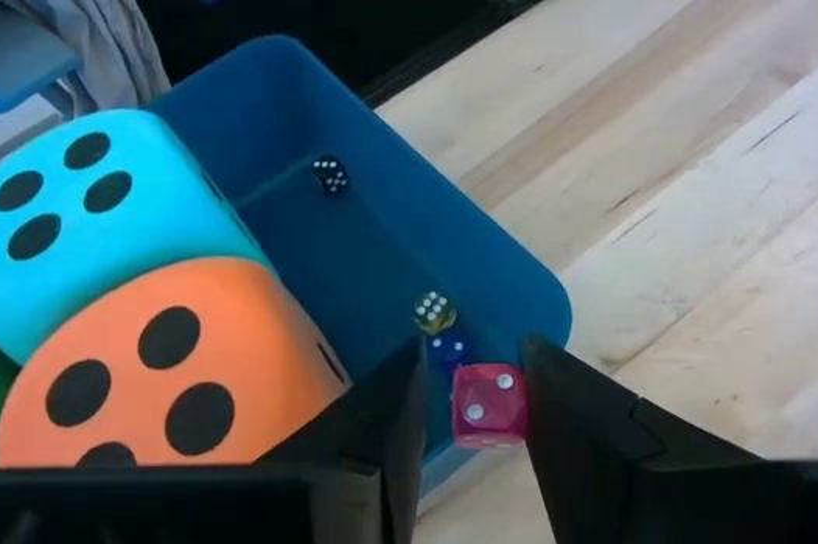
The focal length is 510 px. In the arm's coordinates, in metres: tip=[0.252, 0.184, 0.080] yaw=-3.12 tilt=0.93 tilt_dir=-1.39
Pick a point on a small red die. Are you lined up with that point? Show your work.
Small red die: pixel (489, 383)
Going straight down, the gripper lands at: (481, 363)
Error right in the image ~ 0.002 m
Error up in the image ~ -0.008 m
Image right, in the arm's axes = (cos(yaw), sin(yaw)) = (cos(-3.12), sin(-3.12)) = (-1.000, -0.022)
Image up, in the arm's axes = (-sin(yaw), cos(yaw)) = (0.022, -1.000)
Move = error right * image right + error up * image up = 0.002 * (-1.000, -0.022) + (-0.008) * (0.022, -1.000) = (-0.002, 0.008) m
Goal = tip + move = (0.252, 0.184) + (-0.002, 0.008) = (0.250, 0.192) m
Distance to move = sqrt((-0.002)**2 + 0.008**2) = 0.008 m
Lined up (within 0.02 m)? 0.008 < 0.02, so yes
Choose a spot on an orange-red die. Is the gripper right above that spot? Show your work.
Orange-red die: pixel (188, 370)
Going straight down, the gripper lands at: (481, 363)
Error right in the image ~ -0.073 m
Error up in the image ~ 0.004 m
Image right, in the arm's axes = (cos(yaw), sin(yaw)) = (cos(-3.12), sin(-3.12)) = (-1.000, -0.022)
Image up, in the arm's axes = (-sin(yaw), cos(yaw)) = (0.022, -1.000)
Move = error right * image right + error up * image up = -0.073 * (-1.000, -0.022) + 0.004 * (0.022, -1.000) = (0.073, -0.002) m
Goal = tip + move = (0.252, 0.184) + (0.073, -0.002) = (0.325, 0.182) m
Distance to move = sqrt(0.073**2 + (-0.002)**2) = 0.073 m
Lined up (within 0.02 m)? 0.073 >= 0.02, so no
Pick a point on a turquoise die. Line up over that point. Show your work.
Turquoise die: pixel (98, 207)
Going straight down, the gripper lands at: (481, 363)
Error right in the image ~ -0.118 m
Error up in the image ~ 0.059 m
Image right, in the arm's axes = (cos(yaw), sin(yaw)) = (cos(-3.12), sin(-3.12)) = (-1.000, -0.022)
Image up, in the arm's axes = (-sin(yaw), cos(yaw)) = (0.022, -1.000)
Move = error right * image right + error up * image up = -0.118 * (-1.000, -0.022) + 0.059 * (0.022, -1.000) = (0.119, -0.056) m
Goal = tip + move = (0.252, 0.184) + (0.119, -0.056) = (0.371, 0.128) m
Distance to move = sqrt(0.119**2 + (-0.056)**2) = 0.132 m
Lined up to begin with (within 0.02 m)? 0.132 >= 0.02, so no
